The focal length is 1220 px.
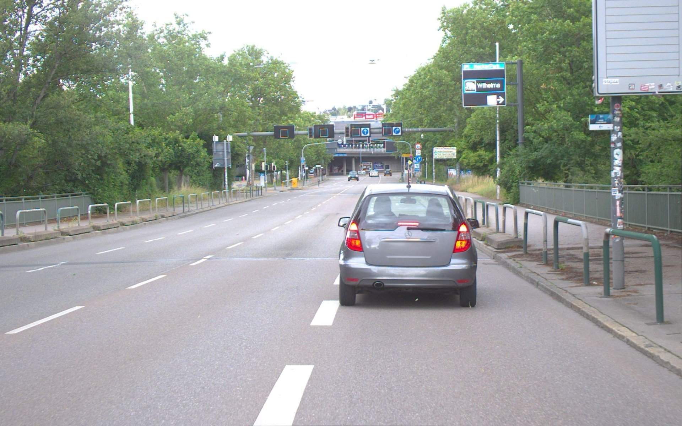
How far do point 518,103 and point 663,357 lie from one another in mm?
57365

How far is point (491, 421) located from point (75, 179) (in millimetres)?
54248

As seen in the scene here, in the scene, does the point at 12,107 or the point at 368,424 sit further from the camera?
the point at 12,107

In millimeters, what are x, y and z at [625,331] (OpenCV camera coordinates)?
(2936, 1244, 12471)

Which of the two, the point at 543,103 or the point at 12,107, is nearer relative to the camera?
the point at 12,107

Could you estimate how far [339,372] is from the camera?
9.92 m

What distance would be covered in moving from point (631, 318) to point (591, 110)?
48.5 m

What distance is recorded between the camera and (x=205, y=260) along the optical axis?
83.0 ft

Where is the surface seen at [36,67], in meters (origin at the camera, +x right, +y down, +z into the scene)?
(-14.45, -6.69, 58.09)

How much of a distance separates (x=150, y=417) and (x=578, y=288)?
9.94 meters

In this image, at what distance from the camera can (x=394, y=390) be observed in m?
9.16

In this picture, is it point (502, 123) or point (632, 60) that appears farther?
point (502, 123)

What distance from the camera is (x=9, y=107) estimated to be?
59.4m

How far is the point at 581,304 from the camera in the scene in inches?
608

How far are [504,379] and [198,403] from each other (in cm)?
252

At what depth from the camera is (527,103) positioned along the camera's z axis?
70.9 meters

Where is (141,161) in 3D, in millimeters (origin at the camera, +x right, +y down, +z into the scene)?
(-11312, -2702, 69808)

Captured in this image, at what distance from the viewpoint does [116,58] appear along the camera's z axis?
5771 centimetres

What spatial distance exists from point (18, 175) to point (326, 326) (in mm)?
48690

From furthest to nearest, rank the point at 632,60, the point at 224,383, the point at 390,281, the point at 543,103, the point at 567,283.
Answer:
the point at 543,103 → the point at 567,283 → the point at 632,60 → the point at 390,281 → the point at 224,383

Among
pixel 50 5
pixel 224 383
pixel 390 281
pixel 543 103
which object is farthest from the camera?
pixel 543 103

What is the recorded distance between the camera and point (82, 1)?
5618cm

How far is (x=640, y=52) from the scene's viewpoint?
1594 cm
